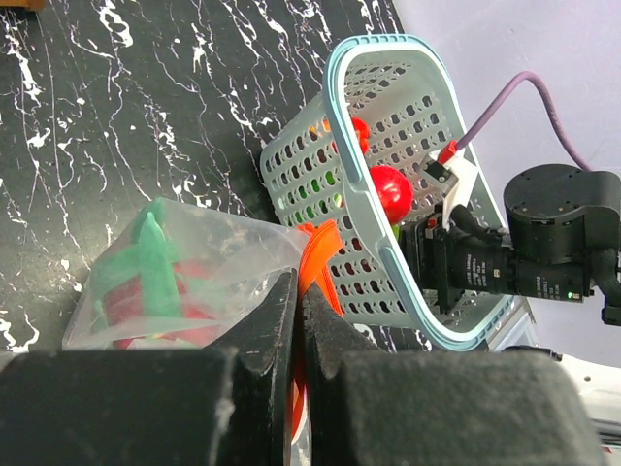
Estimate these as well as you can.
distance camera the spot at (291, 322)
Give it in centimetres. 10
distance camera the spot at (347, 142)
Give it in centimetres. 31
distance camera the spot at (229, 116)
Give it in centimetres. 44
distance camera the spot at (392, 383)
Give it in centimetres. 3
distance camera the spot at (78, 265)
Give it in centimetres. 32
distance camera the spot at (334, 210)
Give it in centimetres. 35
